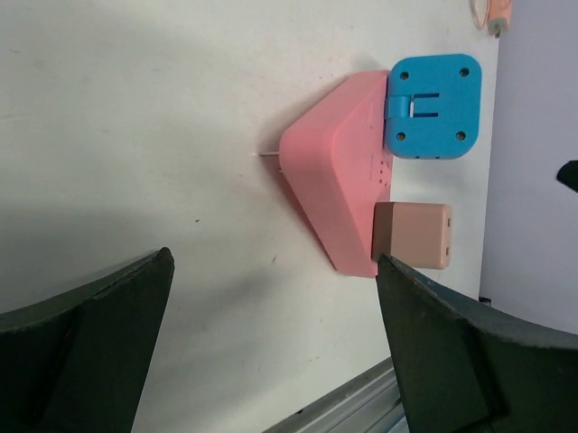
Suppose the blue plug located at (433,106) and the block located at (337,194) trade spots. Would the blue plug located at (433,106) then be the one farther left in the image? yes
Suppose the blue plug located at (433,106) and the block located at (337,194) trade spots. Would the blue plug located at (433,106) then be the one farther right in the image? no
